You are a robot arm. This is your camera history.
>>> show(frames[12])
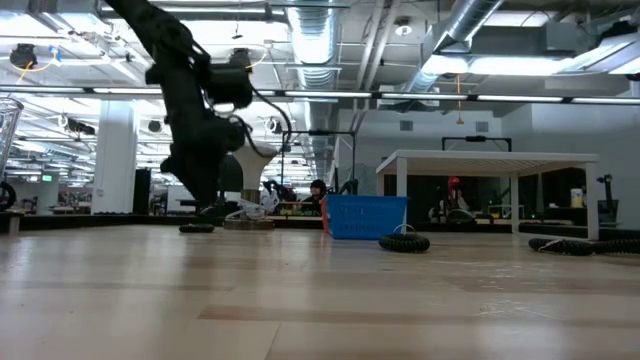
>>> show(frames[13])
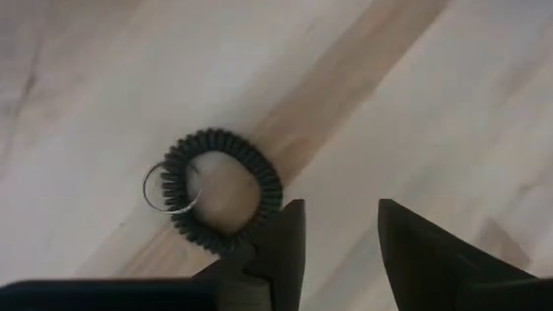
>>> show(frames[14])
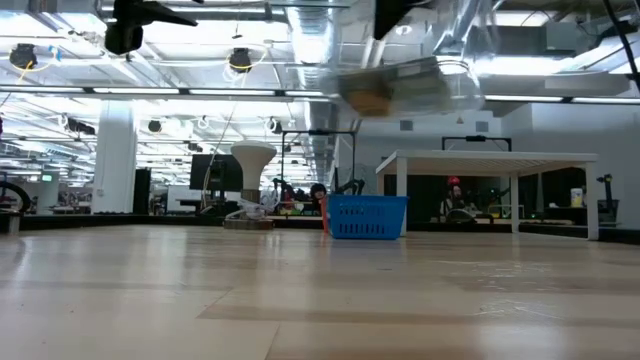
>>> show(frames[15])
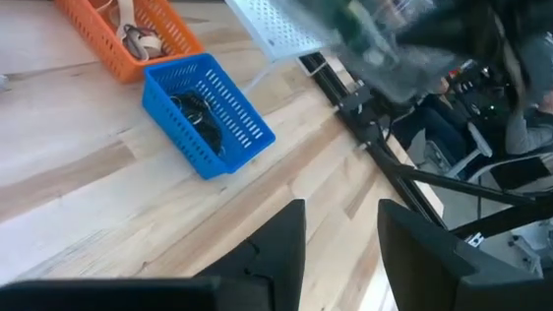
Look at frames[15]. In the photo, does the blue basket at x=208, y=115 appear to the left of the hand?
Yes.

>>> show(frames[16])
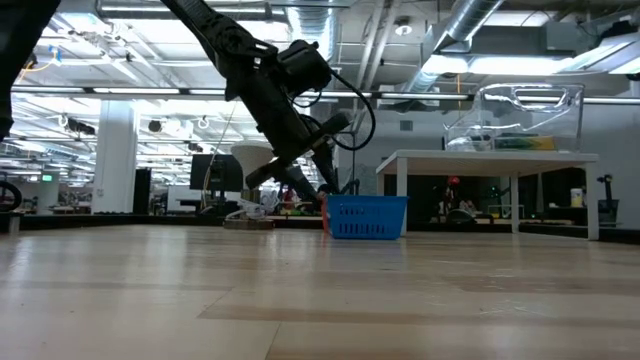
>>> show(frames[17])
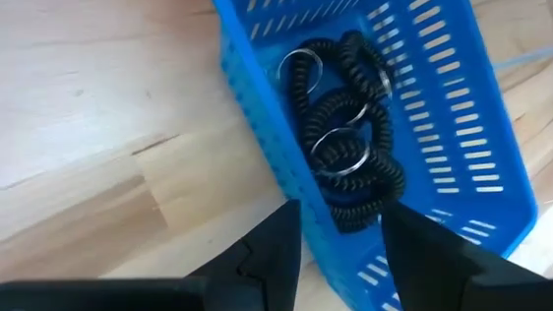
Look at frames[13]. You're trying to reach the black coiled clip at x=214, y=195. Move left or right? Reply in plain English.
Left for the black coiled clip at x=214, y=195.

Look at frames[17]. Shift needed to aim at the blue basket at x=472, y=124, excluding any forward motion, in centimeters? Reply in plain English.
Approximately 7.1cm right and 1.5cm up.

